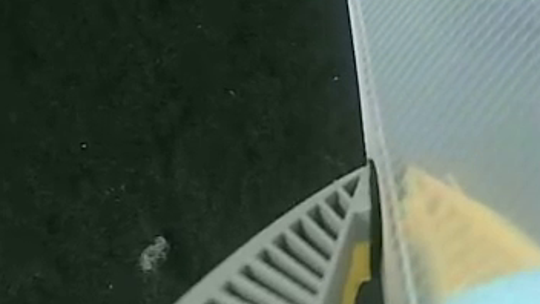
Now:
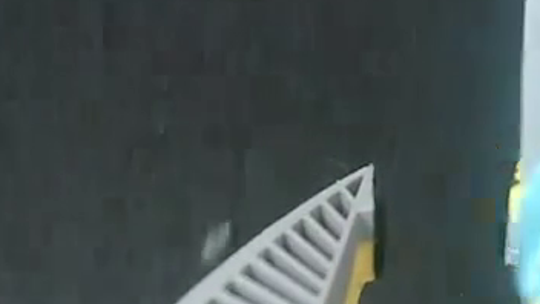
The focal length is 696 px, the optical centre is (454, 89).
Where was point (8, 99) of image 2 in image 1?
out of view
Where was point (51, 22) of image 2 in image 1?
out of view
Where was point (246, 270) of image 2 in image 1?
on the gripper
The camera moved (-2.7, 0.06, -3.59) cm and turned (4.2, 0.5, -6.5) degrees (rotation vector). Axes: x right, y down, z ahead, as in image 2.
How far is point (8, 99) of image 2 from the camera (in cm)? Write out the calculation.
In image 1: out of view, so can't triangulate
Depth ≈ 24.9 cm
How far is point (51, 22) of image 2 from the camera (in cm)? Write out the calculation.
In image 1: out of view, so can't triangulate
Depth ≈ 24.8 cm
